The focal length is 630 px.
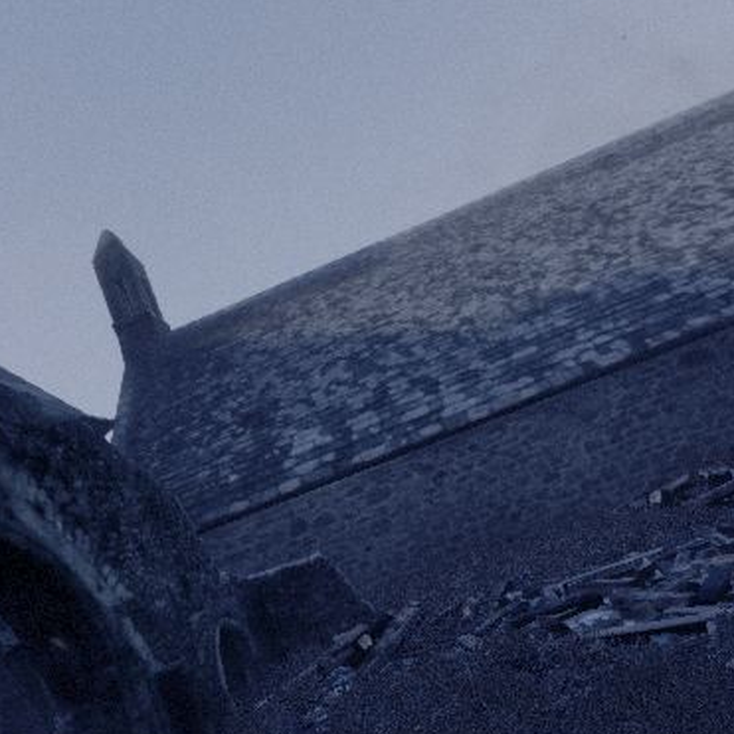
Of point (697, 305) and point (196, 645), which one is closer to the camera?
point (196, 645)

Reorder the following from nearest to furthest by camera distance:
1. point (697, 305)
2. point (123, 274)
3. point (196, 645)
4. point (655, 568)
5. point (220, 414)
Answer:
point (196, 645)
point (655, 568)
point (697, 305)
point (220, 414)
point (123, 274)

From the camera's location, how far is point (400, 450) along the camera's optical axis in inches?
507

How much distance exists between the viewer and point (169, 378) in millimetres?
17612

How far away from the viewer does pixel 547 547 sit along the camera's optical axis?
1116 cm

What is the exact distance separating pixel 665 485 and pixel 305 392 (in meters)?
7.60

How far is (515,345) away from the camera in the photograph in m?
14.5

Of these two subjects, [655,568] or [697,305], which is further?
[697,305]

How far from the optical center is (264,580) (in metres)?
10.2

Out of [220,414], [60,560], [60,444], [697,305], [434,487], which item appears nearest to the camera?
[60,560]

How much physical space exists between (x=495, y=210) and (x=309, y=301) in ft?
20.3

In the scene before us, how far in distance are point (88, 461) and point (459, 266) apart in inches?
511

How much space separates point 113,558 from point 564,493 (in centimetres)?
920

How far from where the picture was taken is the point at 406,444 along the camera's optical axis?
12876mm

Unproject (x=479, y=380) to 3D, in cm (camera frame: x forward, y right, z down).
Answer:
(1384, 225, 34)

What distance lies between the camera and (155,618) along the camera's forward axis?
681cm

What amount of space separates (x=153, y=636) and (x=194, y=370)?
11.6 meters

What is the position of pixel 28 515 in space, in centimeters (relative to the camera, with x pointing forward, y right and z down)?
(530, -309, 136)

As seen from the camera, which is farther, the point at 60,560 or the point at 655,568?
the point at 655,568

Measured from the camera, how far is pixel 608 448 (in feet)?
43.0

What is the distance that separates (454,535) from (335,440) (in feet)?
10.1

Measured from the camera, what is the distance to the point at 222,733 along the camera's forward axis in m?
7.20

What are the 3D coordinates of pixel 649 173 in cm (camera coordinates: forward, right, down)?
(1909, 744, -515)
